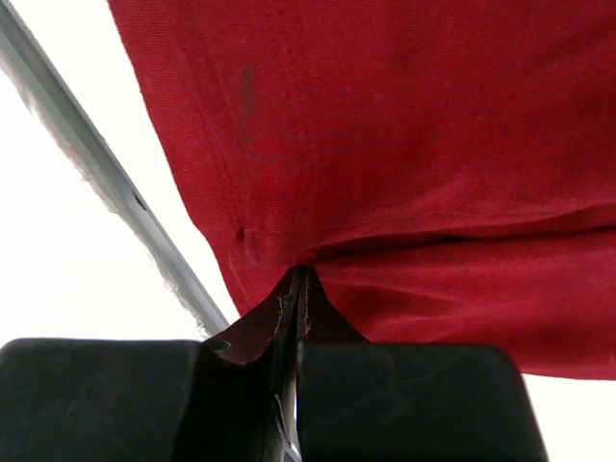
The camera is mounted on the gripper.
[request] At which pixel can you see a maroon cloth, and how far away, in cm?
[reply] 404,144, 11 centimeters
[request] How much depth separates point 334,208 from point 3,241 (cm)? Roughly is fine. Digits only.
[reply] 4
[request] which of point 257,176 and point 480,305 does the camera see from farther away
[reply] point 480,305
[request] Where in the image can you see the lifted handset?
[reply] Lifted handset not visible.
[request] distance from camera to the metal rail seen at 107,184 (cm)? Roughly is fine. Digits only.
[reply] 14
